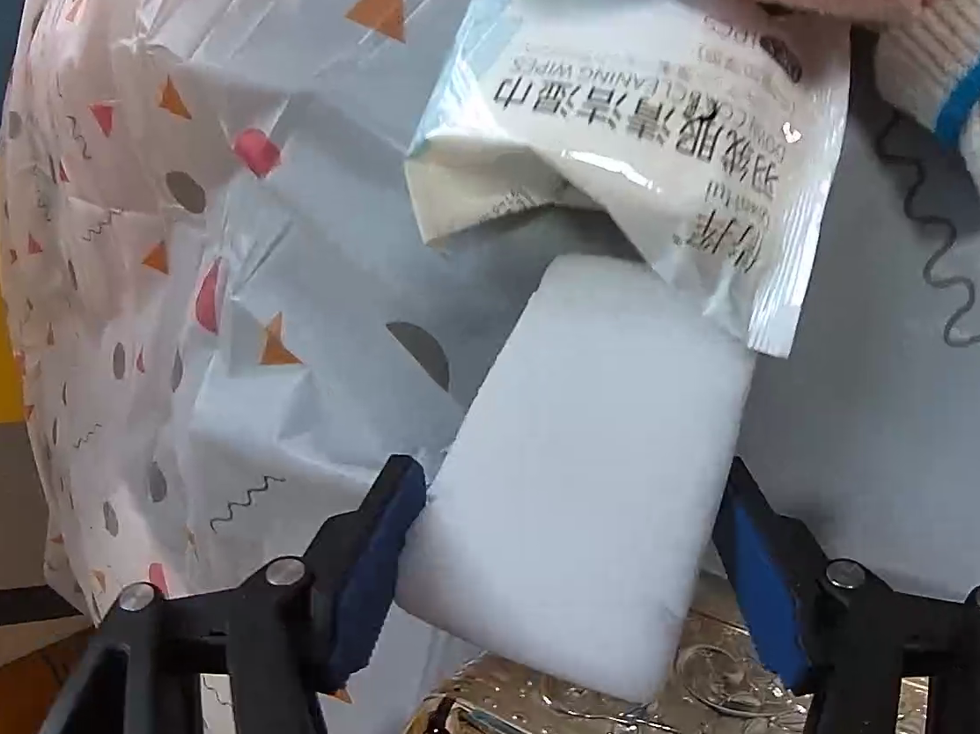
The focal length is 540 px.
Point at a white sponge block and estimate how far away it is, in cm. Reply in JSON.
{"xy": [555, 546], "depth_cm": 9.0}
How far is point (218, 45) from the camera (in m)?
0.150
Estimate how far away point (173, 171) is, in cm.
22.8
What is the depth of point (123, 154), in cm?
23.0
